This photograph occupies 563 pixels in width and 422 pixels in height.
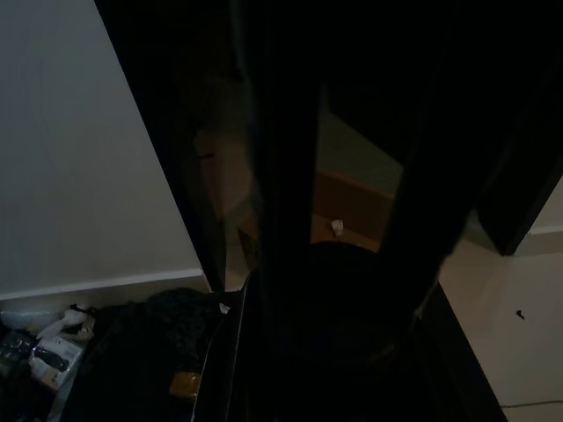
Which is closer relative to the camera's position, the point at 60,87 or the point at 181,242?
the point at 60,87

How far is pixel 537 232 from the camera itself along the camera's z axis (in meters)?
0.897

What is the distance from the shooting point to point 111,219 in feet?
2.445

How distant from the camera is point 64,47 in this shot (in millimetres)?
512

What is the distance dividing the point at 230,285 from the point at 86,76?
23.70 inches

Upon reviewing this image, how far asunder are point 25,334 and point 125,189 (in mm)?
487

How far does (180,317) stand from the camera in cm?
78.5

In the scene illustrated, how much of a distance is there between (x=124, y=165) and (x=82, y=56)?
0.198 m

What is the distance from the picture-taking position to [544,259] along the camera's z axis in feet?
3.066

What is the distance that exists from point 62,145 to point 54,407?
569 millimetres

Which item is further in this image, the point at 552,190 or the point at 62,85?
the point at 552,190

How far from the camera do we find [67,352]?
2.714 ft

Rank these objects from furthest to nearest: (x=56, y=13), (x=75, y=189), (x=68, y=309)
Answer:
(x=68, y=309)
(x=75, y=189)
(x=56, y=13)

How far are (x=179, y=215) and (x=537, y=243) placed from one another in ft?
2.975

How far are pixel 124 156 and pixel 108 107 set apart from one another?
0.095 m

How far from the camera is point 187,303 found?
2.706 feet

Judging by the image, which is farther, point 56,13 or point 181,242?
point 181,242

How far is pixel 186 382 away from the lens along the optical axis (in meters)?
0.715

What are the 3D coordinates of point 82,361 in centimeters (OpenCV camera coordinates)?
(-45.6, 35.9, 82.6)

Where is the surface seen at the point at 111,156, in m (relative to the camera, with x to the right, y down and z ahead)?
(-0.302, -0.091, 0.642)

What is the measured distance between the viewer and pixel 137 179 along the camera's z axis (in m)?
0.681

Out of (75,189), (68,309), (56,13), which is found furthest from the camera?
(68,309)

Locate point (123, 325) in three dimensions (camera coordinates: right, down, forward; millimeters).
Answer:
(-383, 293, 879)
